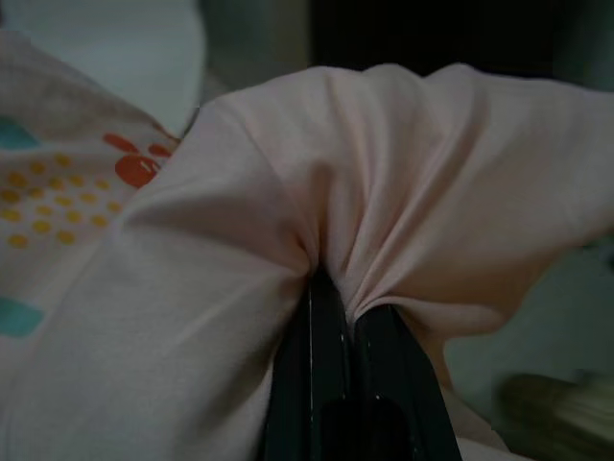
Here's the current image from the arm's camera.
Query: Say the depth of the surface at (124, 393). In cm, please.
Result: 6.6 cm.
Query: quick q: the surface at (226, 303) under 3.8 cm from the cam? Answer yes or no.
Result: No.
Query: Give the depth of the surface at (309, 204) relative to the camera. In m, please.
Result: 0.096 m.
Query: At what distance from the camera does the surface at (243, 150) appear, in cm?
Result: 9.8 cm.
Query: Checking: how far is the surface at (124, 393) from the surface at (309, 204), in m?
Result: 0.056 m.
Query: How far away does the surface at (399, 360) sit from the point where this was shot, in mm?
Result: 71 mm.
